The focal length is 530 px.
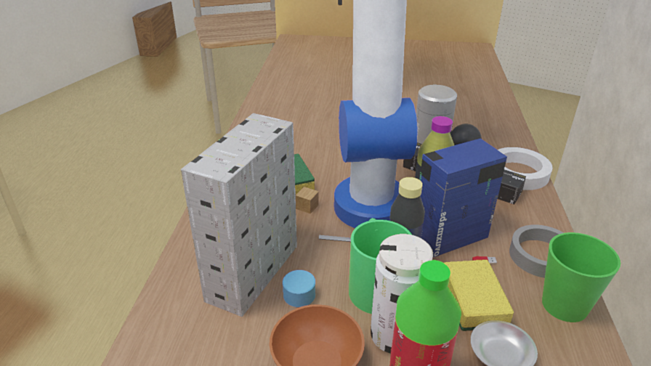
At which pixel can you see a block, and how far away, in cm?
[306, 200], 87.1 cm

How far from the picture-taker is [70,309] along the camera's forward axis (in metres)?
1.66

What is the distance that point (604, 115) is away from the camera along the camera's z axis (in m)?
1.48

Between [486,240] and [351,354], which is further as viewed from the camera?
[486,240]

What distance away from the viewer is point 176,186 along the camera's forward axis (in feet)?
7.28

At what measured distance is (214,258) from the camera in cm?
65.7

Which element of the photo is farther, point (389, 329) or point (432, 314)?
point (389, 329)

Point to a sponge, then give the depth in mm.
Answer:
[478, 293], 696 mm

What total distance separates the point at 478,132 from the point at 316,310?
531mm

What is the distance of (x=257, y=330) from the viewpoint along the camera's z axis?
0.68 metres

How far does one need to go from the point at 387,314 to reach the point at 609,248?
0.31 m

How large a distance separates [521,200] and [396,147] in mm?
289

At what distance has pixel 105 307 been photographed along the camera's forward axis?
5.477 ft

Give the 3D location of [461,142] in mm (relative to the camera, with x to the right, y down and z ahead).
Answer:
(259, -77, 1009)

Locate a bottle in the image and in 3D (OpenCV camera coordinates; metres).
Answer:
[426,320], at (0.100, 0.137, 0.525)

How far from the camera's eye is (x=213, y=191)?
0.59m

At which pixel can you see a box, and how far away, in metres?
(460, 194), 0.747 metres

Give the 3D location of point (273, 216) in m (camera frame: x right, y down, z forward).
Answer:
(-0.070, 0.045, 0.710)

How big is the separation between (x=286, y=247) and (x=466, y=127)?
45.0 centimetres

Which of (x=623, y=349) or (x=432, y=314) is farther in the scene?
(x=623, y=349)

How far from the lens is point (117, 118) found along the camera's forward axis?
272.9 cm
